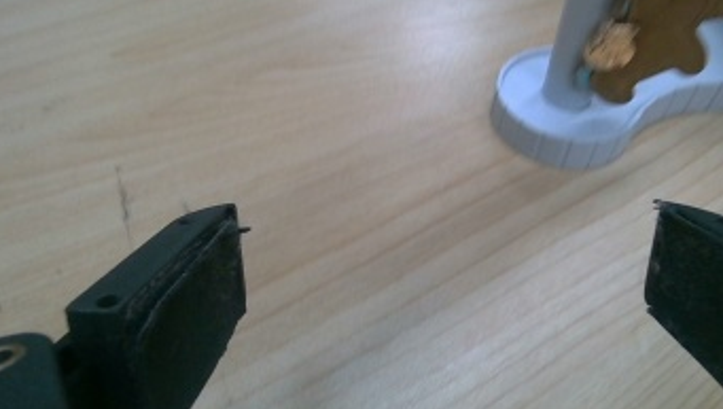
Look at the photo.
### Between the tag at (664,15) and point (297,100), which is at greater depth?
point (297,100)

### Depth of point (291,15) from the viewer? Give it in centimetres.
24.9 cm

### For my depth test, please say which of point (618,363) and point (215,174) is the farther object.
point (215,174)

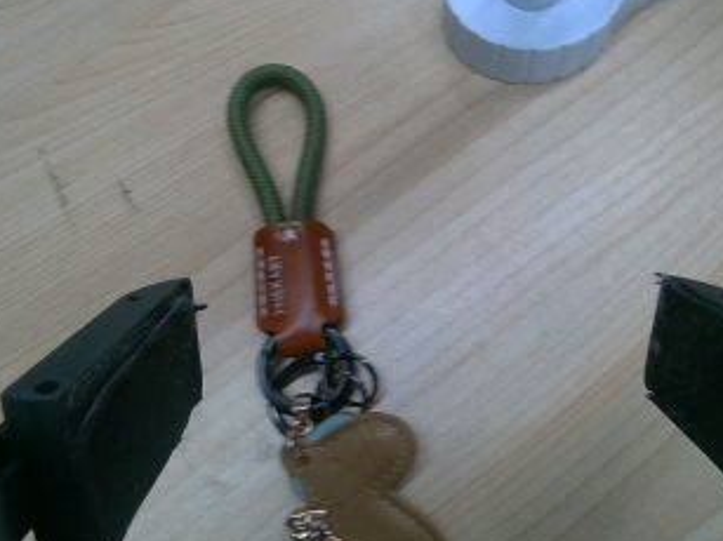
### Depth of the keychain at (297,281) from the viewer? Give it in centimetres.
14.6 cm

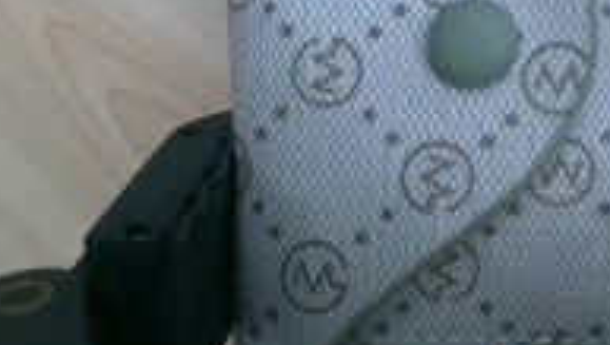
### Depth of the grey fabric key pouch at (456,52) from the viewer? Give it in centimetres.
7.3 cm

